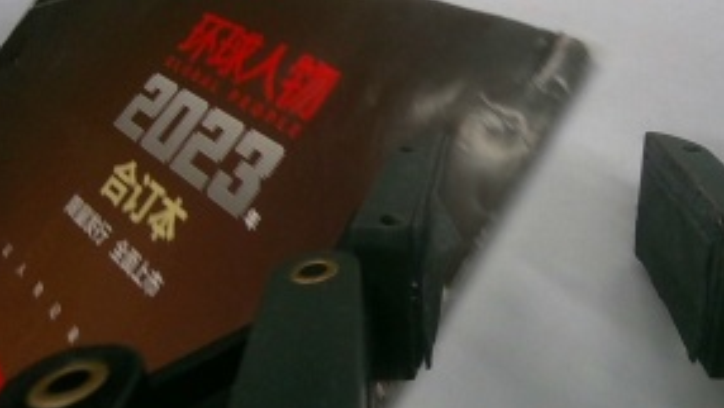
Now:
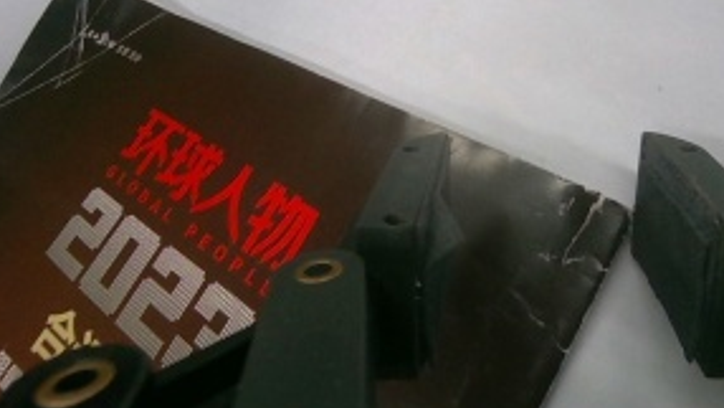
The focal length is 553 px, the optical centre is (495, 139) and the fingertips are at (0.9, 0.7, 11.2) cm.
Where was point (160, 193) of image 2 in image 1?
[209, 72]
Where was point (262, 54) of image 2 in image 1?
out of view
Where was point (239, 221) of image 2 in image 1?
[274, 85]
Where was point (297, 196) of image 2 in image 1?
[323, 63]
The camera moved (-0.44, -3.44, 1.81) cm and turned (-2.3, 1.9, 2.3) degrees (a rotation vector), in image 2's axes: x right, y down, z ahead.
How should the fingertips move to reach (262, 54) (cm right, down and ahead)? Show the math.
In image 1: out of view, so can't triangulate
Depth by eye ≈ 16.1 cm
Right of the camera = (x - centre x) × depth / focal length = (262 - 495) × 16.1 / 553 = -6.8 cm
Down from the camera = (y - centre y) × depth / focal length = (54 - 139) × 16.1 / 553 = -2.5 cm
From the fingertips = (right, down, depth) - fingertips = (-6.8, -2.5, 16.1) - (0.9, 0.7, 11.2) = (-7.7, -3.2, 4.9) cm
Would closing now pinch that exact spot? no
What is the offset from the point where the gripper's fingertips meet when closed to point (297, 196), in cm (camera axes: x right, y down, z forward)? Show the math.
In image 1: (323, 63)
Lens distortion: small
With the camera's turn undone = (323, 63) rotated by (2.3, -1.9, -2.3) degrees = (298, 47)
Disparity in y = 47 - 196 = -149 px
Pixels from centre = 47 - 139 = -92 px
Depth = (focal length × move down - pixels from centre × move ahead) / disparity = (553 × (-3.44) - (-92) × 1.81) / (-149) = (-1902.32 - (-166.52)) / (-149) = -1735.8 / (-149) = 11.6 cm
Right of the camera = (x - centre x) × depth / focal length = (297 - 495) × 11.6 / 553 = -4.2 cm
Down from the camera = (y - centre y) × depth / focal length = (196 - 139) × 11.6 / 553 = 1.2 cm
From the fingertips = (right, down, depth) - fingertips = (-4.2, 1.2, 11.6) - (0.9, 0.7, 11.2) = (-5.1, 0.5, 0.4) cm
Would closing now pinch that exact spot? no
